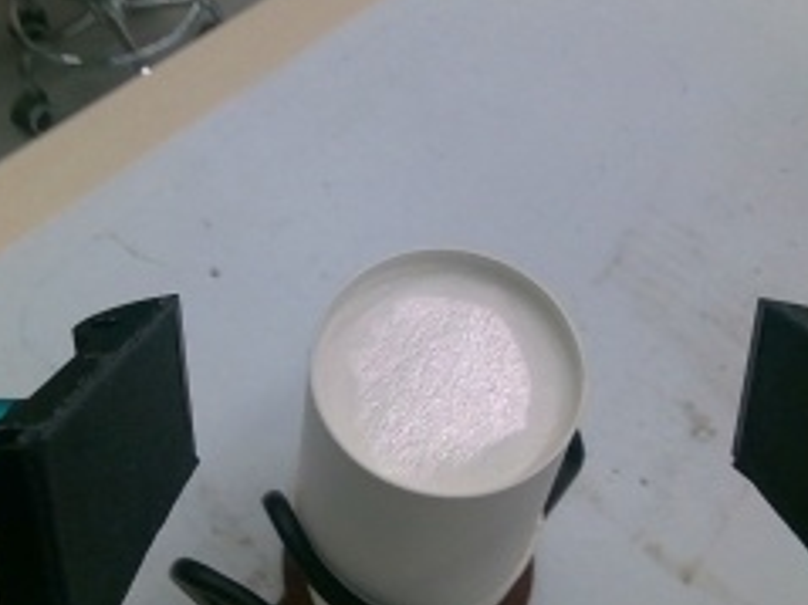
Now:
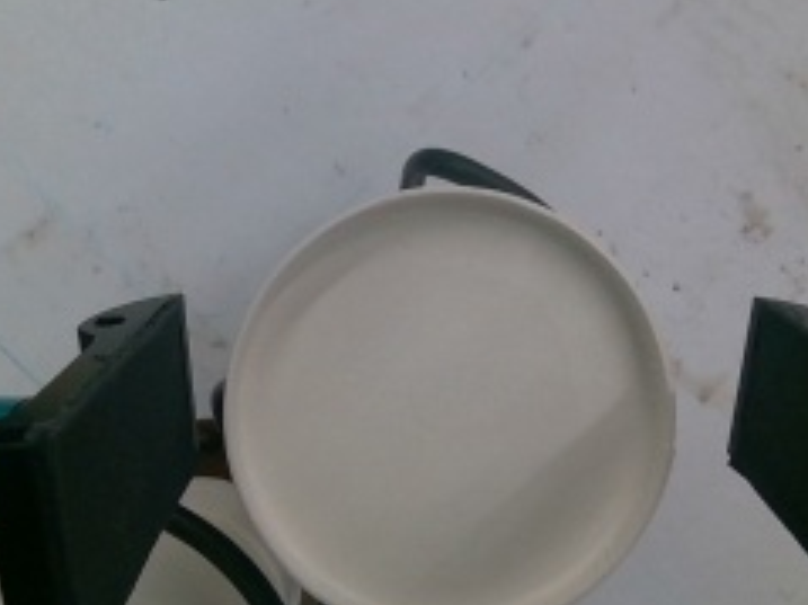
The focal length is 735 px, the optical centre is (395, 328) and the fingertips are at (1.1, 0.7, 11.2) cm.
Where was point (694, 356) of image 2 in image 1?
[671, 541]
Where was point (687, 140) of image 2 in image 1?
[632, 364]
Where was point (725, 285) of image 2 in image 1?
[685, 478]
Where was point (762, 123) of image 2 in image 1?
[690, 350]
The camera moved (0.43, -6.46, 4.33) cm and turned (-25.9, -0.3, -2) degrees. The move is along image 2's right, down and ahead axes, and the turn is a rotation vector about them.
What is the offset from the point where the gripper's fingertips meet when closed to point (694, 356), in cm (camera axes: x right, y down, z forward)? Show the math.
Same point in image 1: (671, 541)
Lens distortion: small
Corrected for the turn = (671, 541) rotated by (25.9, 0.3, 2) degrees = (666, 211)
Disparity in y = 211 - 356 = -145 px
Pixels from centre = 211 - 328 = -117 px
Depth = (focal length * move down - pixels from centre * move ahead) / disparity = (735 * (-6.46) - (-117) * 4.33) / (-145) = (-4748.1 - (-506.61)) / (-145) = -4241.49 / (-145) = 29.3 cm
Right of the camera = (x - centre x) * depth / focal length = (694 - 395) * 29.3 / 735 = 11.9 cm
Down from the camera = (y - centre y) * depth / focal length = (356 - 328) * 29.3 / 735 = 1.1 cm
From the fingertips = (right, down, depth) - fingertips = (11.9, 1.1, 29.3) - (1.1, 0.7, 11.2) = (10.8, 0.4, 18.1) cm
Would closing now pinch that exact spot? no
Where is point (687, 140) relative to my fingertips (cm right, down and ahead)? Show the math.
Same point in image 1: (632, 364)
Lens distortion: small
Corrected for the turn = (632, 364) rotated by (25.9, 0.3, 2) degrees = (661, 24)
Disparity in y = 24 - 140 = -116 px
Pixels from centre = 24 - 328 = -304 px
Depth = (focal length * move down - pixels from centre * move ahead) / disparity = (735 * (-6.46) - (-304) * 4.33) / (-116) = (-4748.1 - (-1316.32)) / (-116) = -3431.78 / (-116) = 29.6 cm
Right of the camera = (x - centre x) * depth / focal length = (687 - 395) * 29.6 / 735 = 11.8 cm
Down from the camera = (y - centre y) * depth / focal length = (140 - 328) * 29.6 / 735 = -7.6 cm
From the fingertips = (right, down, depth) - fingertips = (11.8, -7.6, 29.6) - (1.1, 0.7, 11.2) = (10.7, -8.3, 18.4) cm
Would closing now pinch that exact spot? no
